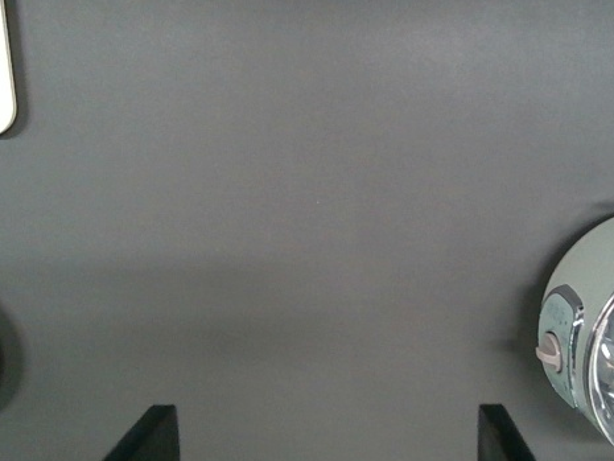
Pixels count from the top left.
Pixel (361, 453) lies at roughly 62.4 centimetres from the camera.
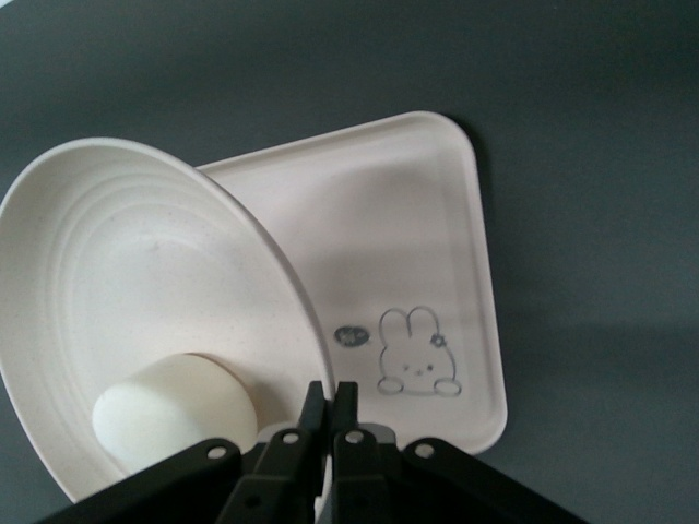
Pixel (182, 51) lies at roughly 31.7 centimetres from the camera.
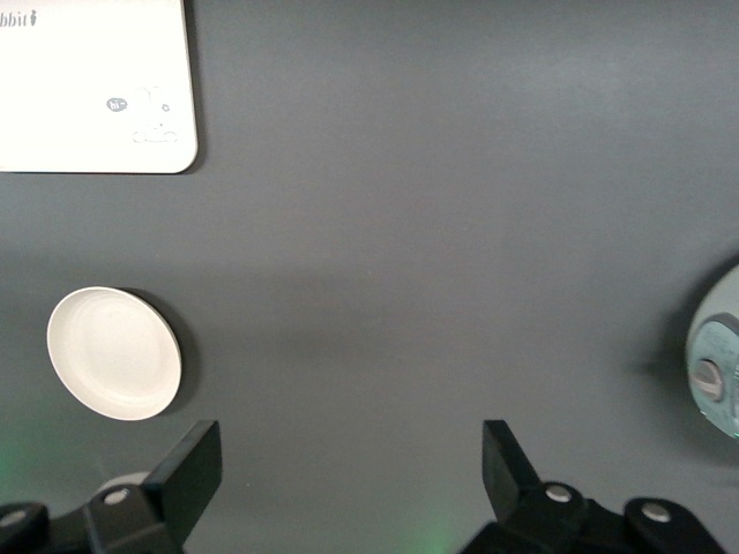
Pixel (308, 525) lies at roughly 67.3 centimetres from the camera.
